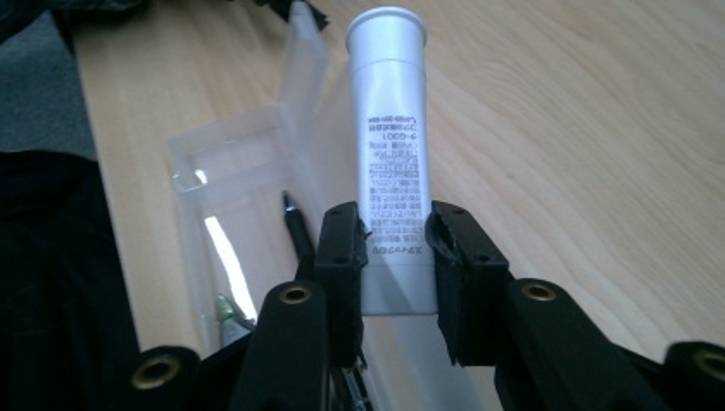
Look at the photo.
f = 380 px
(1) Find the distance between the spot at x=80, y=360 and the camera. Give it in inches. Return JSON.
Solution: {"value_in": 8.5}
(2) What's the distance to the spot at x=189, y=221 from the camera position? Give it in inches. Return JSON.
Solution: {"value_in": 9.0}
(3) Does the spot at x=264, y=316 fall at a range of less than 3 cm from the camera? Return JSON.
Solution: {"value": false}
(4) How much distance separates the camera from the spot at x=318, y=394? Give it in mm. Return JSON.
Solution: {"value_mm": 48}
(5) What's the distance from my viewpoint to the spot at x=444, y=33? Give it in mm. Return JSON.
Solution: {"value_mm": 286}
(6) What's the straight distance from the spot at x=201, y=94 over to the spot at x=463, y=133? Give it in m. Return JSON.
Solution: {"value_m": 0.188}
